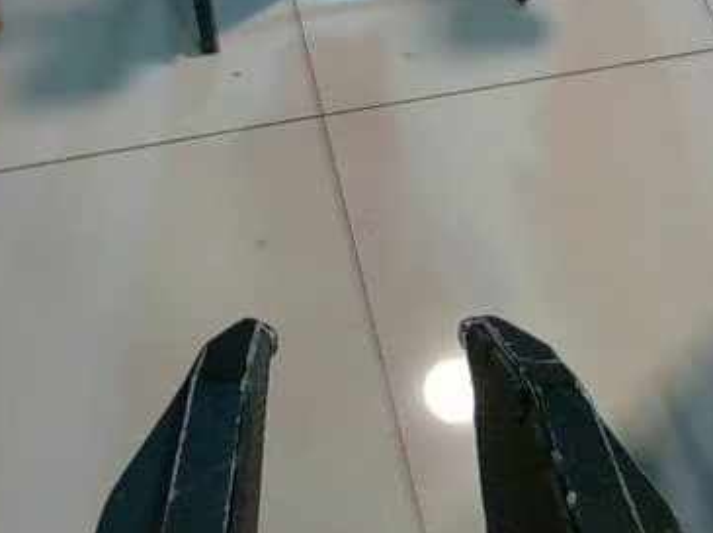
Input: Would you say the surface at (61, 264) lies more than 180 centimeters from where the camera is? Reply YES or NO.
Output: NO
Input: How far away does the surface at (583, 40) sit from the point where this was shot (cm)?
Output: about 105.5 centimeters
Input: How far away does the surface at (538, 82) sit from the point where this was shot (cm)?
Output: about 102.4 centimeters
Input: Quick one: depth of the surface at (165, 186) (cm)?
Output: about 94.9 centimeters
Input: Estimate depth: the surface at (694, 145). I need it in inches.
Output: about 39.0 inches
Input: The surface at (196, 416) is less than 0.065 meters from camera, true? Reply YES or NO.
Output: NO
